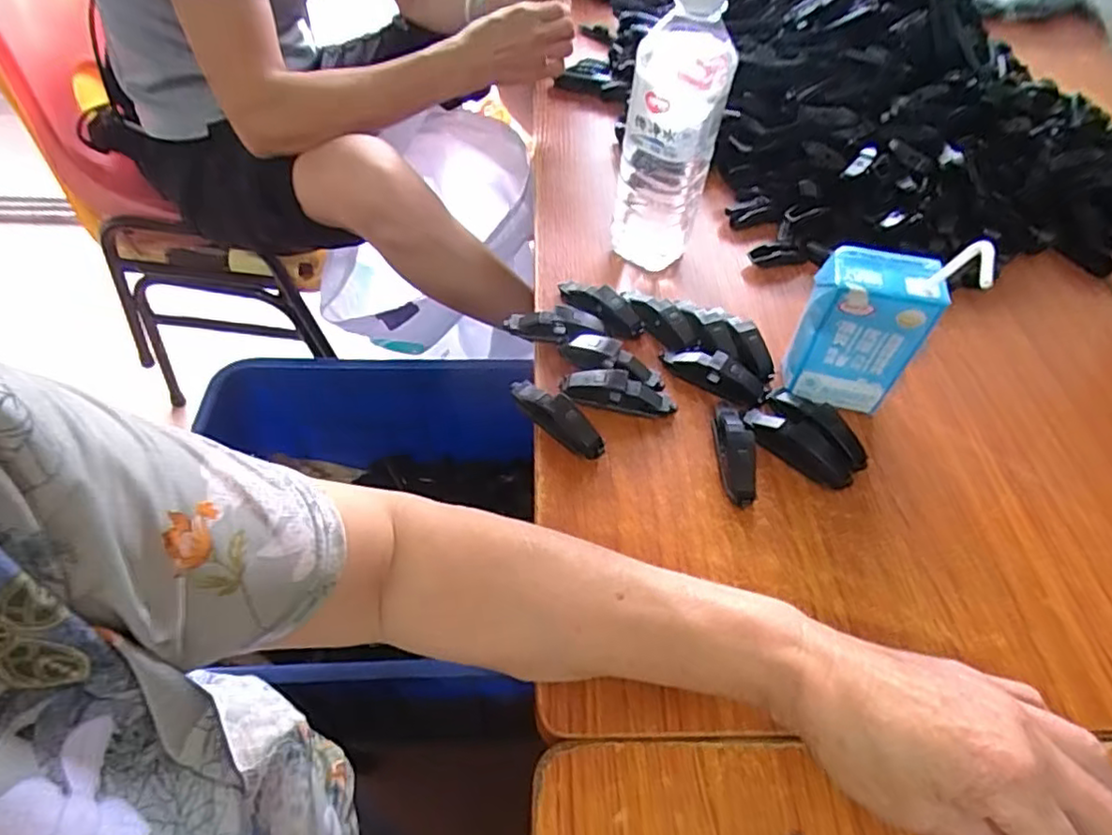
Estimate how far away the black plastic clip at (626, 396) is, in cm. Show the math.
Opposite edges: (560, 384), (676, 406)
Actual span ~ 8.1 cm
Span in pixels = sqrt((676 - 560)**2 + (406 - 384)**2) = 118 px
Focal length ~ 640 px
Depth = focal length * actual span / span in pixels = 640 * 8.1 / 118 = 43.9 cm
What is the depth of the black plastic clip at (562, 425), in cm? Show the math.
Opposite edges: (513, 383), (602, 455)
Actual span ~ 7.6 cm
Span in pixels = sqrt((602 - 513)**2 + (455 - 383)**2) = 114 px
Depth = focal length * actual span / span in pixels = 640 * 7.6 / 114 = 42.7 cm
